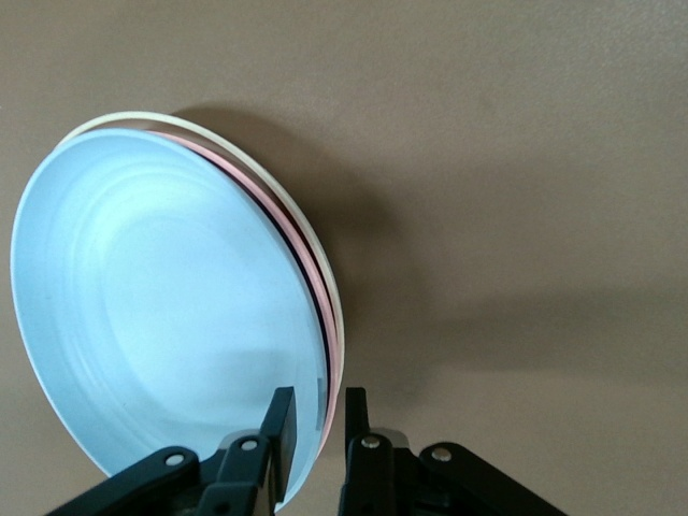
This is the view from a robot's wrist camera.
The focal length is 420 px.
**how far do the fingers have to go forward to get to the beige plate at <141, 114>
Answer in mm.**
57

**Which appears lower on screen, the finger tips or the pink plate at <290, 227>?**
the finger tips

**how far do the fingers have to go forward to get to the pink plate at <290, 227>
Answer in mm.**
12

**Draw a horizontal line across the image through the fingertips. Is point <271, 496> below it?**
yes

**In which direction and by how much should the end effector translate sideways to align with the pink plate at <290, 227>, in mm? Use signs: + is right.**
-12

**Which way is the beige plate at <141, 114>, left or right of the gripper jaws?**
left

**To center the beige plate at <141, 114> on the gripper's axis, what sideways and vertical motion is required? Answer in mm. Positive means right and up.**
[-90, 126]

